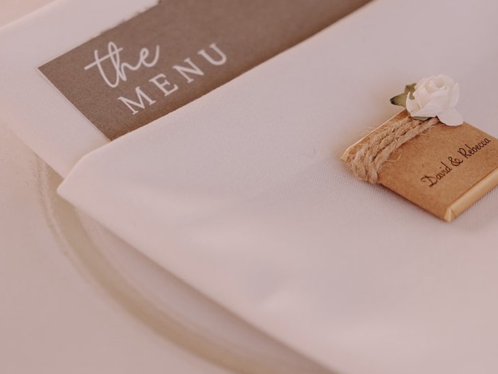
1. How far is the twine wrapped around favor box from where the picture was taken in meters? Return JSON.
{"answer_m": 0.431}
2. I'd like to know the distance between the white flower arrangement at (432, 99) and the taupe menu card at (221, 25). Use meters. Return JSON.
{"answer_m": 0.067}
